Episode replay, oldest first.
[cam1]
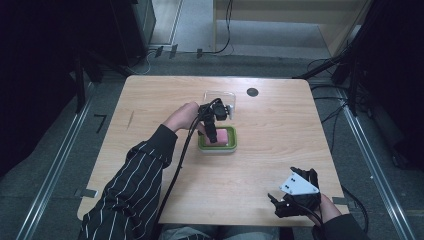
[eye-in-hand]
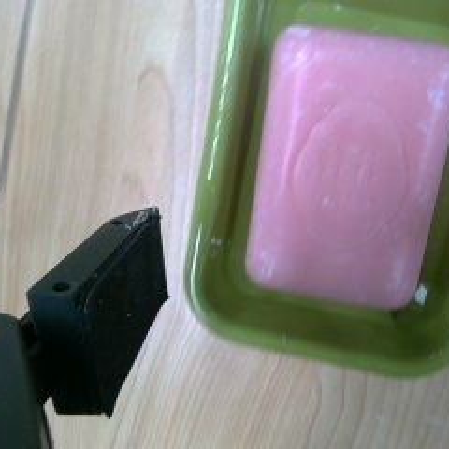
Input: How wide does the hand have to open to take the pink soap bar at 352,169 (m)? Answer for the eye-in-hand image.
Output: 0.052 meters.
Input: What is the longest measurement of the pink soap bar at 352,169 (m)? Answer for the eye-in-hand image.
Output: 0.076 meters.
